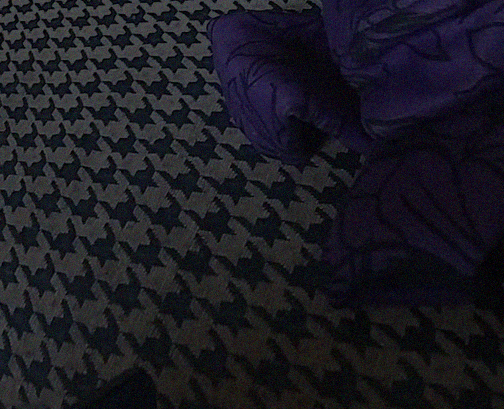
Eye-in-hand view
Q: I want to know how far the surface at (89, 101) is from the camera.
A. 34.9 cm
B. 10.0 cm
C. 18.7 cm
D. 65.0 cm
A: A
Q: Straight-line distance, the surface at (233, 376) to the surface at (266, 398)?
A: 1.6 cm
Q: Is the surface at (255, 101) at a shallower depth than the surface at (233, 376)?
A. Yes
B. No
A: B
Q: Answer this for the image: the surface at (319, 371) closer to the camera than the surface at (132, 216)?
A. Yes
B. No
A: A
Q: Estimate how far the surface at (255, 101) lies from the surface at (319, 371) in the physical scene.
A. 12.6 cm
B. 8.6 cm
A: A
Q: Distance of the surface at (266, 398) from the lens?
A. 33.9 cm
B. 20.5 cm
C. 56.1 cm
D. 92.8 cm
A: B
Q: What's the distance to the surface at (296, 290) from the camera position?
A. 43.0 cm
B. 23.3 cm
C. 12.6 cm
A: B
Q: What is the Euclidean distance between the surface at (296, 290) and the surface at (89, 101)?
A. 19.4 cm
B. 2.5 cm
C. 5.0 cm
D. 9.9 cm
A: A
